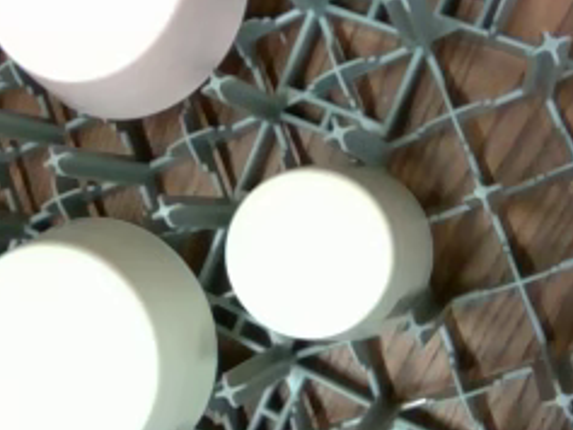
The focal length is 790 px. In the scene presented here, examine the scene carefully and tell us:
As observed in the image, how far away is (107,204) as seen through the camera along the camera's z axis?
1.310 ft

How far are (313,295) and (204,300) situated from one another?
0.090 metres

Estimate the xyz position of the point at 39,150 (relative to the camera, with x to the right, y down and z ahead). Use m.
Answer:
(-0.132, -0.034, 0.412)

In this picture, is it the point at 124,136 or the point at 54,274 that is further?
the point at 124,136

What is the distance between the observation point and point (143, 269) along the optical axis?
0.323m

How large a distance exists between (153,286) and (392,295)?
0.101 m

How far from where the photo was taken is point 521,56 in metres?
0.354

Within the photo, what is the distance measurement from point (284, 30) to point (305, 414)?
0.181 m

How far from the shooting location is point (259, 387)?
0.348 m

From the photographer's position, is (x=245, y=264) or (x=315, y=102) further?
(x=315, y=102)

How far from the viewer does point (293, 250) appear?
26.7 cm

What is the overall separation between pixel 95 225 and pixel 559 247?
20.1cm

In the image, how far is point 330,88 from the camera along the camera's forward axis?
0.368 metres

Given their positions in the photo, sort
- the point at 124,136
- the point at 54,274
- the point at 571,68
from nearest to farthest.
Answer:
the point at 54,274, the point at 571,68, the point at 124,136

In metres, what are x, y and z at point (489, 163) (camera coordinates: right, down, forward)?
(0.088, -0.022, 0.357)

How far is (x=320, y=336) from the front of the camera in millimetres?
265

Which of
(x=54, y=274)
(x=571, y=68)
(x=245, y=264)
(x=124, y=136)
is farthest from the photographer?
(x=124, y=136)

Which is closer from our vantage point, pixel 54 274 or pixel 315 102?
pixel 54 274

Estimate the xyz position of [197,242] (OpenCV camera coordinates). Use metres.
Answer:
(-0.044, 0.014, 0.376)

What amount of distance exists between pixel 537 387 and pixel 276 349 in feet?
0.376

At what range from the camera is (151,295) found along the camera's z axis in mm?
314

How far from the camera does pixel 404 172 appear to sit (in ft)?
1.196

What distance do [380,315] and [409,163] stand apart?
10.4 cm
